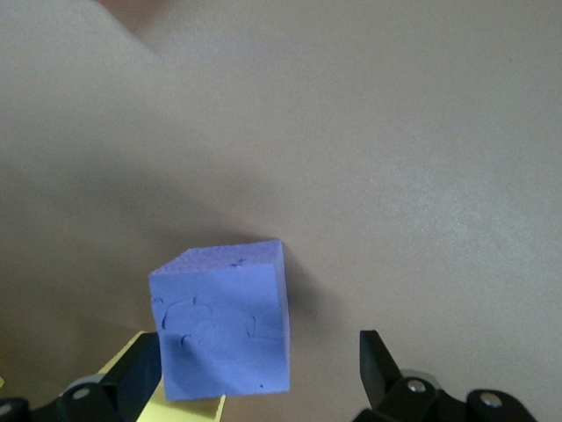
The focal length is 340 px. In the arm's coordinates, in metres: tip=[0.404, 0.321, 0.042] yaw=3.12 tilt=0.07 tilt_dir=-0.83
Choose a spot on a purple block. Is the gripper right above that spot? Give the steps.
Purple block: at (223, 325)
Spot straight below the gripper: (260, 336)
Offset right in the picture ≈ -0.015 m
Offset up in the picture ≈ 0.010 m
Picture right, in the arm's axes = (cos(yaw), sin(yaw)) = (cos(3.12), sin(3.12)) = (-1.000, 0.022)
Picture up, in the arm's axes = (-sin(yaw), cos(yaw)) = (-0.022, -1.000)
Move = offset right × picture right + offset up × picture up = -0.015 × (-1.000, 0.022) + 0.010 × (-0.022, -1.000) = (0.015, -0.010) m
Target = tip + move = (0.404, 0.321) + (0.015, -0.010) = (0.419, 0.311) m
Length of the move = √(0.015² + (-0.010)²) = 0.018 m
Lined up (within 0.02 m)? 0.018 < 0.02, so yes
